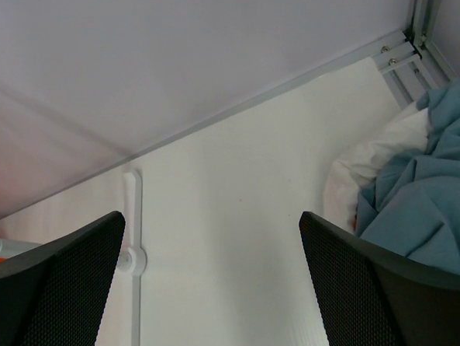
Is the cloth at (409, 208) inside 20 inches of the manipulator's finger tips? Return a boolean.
true
